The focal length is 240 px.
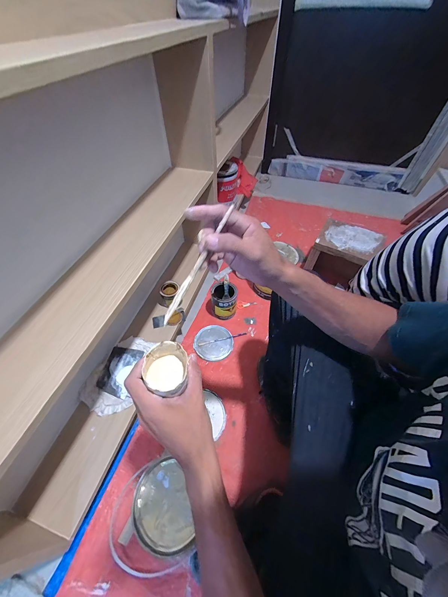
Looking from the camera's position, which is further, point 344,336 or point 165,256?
point 165,256

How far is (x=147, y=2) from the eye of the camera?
1.636ft

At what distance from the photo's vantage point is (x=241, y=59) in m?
1.13

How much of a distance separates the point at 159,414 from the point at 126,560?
57.3cm

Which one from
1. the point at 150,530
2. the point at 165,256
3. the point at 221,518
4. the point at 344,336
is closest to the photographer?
the point at 221,518

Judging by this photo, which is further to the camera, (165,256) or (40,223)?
(165,256)

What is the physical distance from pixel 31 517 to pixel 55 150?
0.84 meters

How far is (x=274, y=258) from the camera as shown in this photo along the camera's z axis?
304 mm

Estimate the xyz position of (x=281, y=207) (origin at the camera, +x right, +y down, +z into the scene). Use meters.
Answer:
(0.360, -0.571, 1.466)

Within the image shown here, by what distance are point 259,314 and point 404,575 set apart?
0.82 metres

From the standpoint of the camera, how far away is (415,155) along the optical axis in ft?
5.25

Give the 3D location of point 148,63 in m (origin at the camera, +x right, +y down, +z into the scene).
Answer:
(-0.195, -0.607, 0.606)

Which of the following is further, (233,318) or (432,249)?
(233,318)

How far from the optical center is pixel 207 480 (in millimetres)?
265

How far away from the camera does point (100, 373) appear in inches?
27.58

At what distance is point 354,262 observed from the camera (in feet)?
3.11

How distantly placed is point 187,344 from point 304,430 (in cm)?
59.0

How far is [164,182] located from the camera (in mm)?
781

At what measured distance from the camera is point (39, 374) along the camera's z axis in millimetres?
424

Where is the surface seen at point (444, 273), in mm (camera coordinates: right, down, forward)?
(498, -56, 531)

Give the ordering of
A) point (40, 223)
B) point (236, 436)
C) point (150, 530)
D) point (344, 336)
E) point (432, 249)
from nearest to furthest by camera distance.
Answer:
point (344, 336)
point (150, 530)
point (432, 249)
point (40, 223)
point (236, 436)

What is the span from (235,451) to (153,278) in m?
0.66

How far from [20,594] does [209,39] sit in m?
1.36
